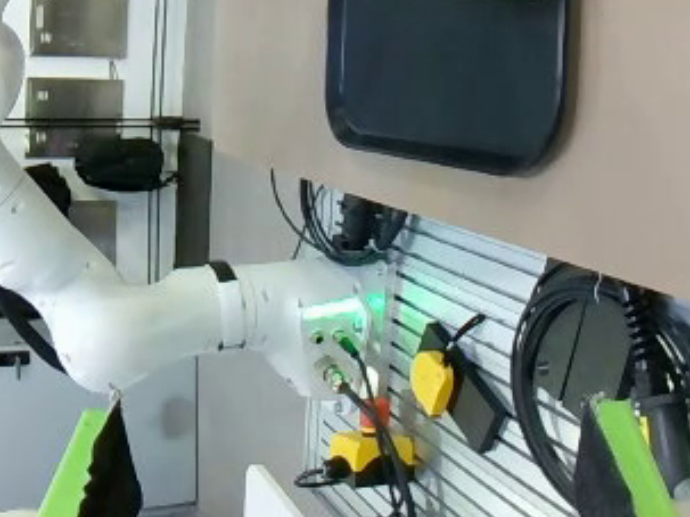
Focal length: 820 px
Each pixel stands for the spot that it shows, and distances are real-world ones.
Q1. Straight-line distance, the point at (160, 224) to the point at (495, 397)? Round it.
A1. 148 inches

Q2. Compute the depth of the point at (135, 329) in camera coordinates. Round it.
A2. It's 36 inches away.

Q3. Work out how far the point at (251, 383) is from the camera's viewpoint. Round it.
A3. Close to 145 inches.

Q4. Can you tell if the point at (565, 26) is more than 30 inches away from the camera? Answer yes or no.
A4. no

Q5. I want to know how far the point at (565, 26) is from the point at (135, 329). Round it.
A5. Best guess: 24 inches.

